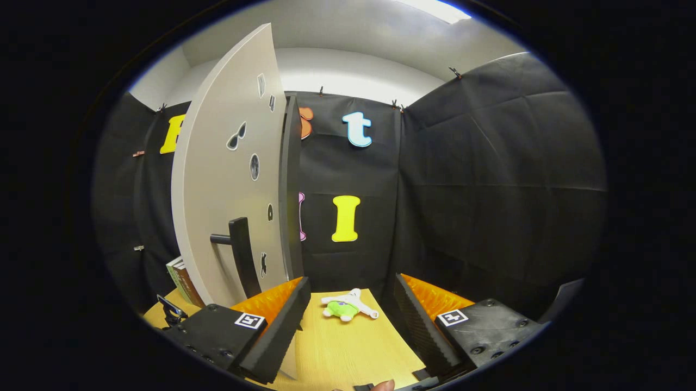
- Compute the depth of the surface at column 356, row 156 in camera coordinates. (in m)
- around 0.961 m
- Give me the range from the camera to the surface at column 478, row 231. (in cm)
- around 50.2 cm
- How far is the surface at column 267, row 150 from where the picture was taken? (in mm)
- around 284 mm
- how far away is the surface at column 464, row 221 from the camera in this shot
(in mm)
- around 572 mm
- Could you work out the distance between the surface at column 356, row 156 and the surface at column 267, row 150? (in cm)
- around 72.6 cm
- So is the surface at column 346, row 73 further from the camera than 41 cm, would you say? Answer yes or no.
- yes
